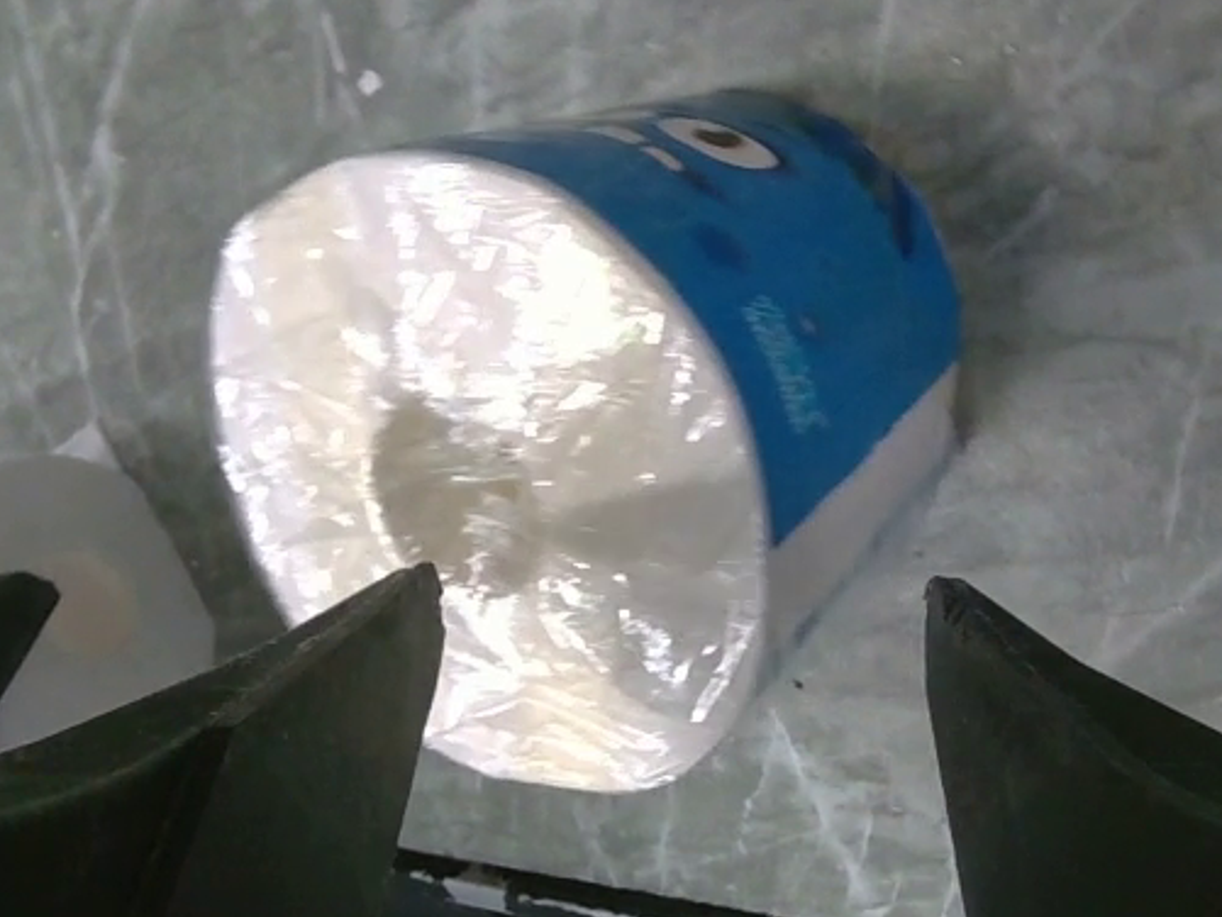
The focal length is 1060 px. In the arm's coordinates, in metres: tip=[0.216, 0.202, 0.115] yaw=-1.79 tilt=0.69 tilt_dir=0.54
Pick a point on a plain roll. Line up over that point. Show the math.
Plain roll: pixel (47, 513)
Spot straight below the gripper: (677, 590)
Gap right in the picture ≈ -0.286 m
Gap up in the picture ≈ -0.077 m (measured parallel to the ground, though from here the point appears above the landing spot)
Picture right, in the arm's axes = (cos(yaw), sin(yaw)) = (cos(-1.79), sin(-1.79)) = (-0.217, -0.976)
Picture up, in the arm's axes = (-sin(yaw), cos(yaw)) = (0.976, -0.217)
Move = gap right × picture right + gap up × picture up = -0.286 × (-0.217, -0.976) + (-0.077) × (0.976, -0.217) = (-0.013, 0.296) m
Target = tip + move = (0.216, 0.202) + (-0.013, 0.296) = (0.203, 0.498) m
Length of the move = √((-0.013)² + 0.296²) = 0.296 m
Already lined up (within 0.02 m)? 0.296 ≥ 0.02, so no
